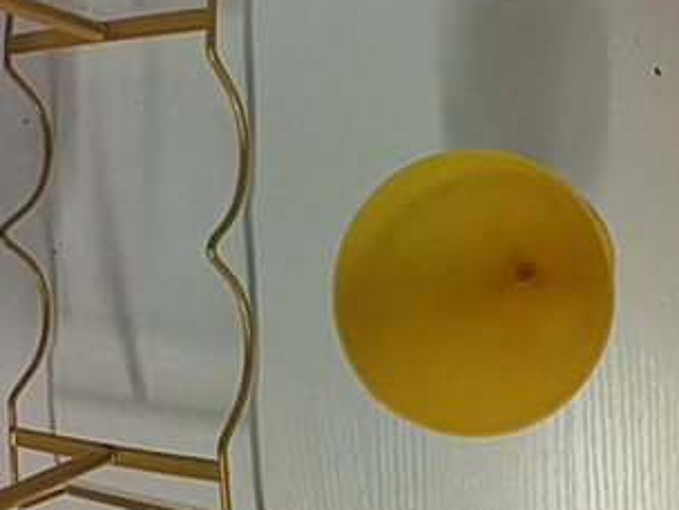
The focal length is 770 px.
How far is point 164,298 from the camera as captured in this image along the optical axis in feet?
1.456

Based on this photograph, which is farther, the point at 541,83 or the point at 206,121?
the point at 206,121

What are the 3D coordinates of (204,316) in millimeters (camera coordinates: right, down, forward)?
(-77, 35, 435)

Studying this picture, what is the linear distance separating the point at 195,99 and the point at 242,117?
3.4 centimetres

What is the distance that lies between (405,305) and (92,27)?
0.235 metres

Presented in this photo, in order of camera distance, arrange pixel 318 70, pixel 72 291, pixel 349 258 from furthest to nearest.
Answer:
pixel 72 291
pixel 318 70
pixel 349 258

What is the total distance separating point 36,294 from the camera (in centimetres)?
47.9

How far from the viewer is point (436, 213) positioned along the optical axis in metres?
0.261

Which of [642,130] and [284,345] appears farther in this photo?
[284,345]

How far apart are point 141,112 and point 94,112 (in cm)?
3.7

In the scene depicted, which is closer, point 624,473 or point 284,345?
point 624,473

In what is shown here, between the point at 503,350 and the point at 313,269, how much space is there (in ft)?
0.524

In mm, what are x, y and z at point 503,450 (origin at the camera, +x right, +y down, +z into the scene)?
(82, 101, 380)

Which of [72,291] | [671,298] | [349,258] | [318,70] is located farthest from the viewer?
[72,291]

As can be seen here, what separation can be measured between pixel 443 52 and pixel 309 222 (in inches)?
4.47

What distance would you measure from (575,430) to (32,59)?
403 millimetres

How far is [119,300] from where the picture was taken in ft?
1.494

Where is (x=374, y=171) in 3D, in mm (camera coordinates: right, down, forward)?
(18, -43, 395)

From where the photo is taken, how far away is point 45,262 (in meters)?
0.475

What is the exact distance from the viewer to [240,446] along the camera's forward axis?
1.415 ft

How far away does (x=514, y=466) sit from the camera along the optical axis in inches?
14.87

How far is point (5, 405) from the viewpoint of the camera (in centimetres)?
49.6

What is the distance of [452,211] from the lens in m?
0.264
